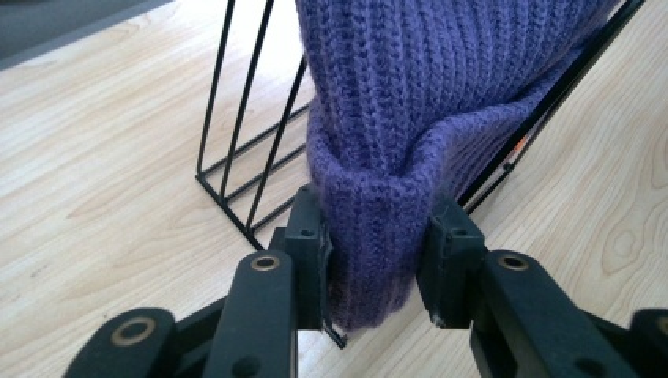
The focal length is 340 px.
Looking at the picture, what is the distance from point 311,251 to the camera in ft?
0.25

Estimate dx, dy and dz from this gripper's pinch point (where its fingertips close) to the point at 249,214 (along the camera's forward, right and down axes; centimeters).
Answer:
(11.3, -6.6, 1.0)

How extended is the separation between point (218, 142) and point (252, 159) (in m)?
0.03

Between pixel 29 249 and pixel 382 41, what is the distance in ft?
0.91

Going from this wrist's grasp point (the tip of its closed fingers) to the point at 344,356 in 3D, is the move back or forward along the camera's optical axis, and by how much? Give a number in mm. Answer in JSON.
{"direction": "forward", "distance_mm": 90}

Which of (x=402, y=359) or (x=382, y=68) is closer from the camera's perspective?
(x=382, y=68)

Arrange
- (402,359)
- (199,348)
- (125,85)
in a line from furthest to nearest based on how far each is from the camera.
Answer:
(125,85)
(402,359)
(199,348)

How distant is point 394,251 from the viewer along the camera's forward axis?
8.1cm

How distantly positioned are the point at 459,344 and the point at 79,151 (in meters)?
0.31

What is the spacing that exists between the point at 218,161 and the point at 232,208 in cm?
4.5

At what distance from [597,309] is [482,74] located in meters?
0.22

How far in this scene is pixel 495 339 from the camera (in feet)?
0.22

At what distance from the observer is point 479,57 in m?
0.08

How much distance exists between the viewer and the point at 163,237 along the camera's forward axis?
9.26 inches

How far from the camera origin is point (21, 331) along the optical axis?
0.666 ft

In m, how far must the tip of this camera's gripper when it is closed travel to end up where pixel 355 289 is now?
0.03

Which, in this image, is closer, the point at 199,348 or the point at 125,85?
the point at 199,348

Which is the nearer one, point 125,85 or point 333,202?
point 333,202

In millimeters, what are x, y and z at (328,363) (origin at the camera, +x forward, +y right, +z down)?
(201, -4, 103)

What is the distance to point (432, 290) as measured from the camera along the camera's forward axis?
3.06 inches

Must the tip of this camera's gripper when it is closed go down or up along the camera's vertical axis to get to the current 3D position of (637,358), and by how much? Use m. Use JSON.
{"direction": "down", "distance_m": 0.020}

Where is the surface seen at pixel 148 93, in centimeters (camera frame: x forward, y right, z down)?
(30.1, -16.5, -8.5)

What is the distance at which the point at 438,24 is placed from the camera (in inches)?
2.84

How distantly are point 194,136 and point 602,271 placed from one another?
12.54 inches

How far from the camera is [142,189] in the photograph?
25.3 cm

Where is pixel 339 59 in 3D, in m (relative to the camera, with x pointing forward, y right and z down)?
(0.067, 0.001, -0.026)

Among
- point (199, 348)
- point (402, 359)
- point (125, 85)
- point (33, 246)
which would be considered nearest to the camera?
point (199, 348)
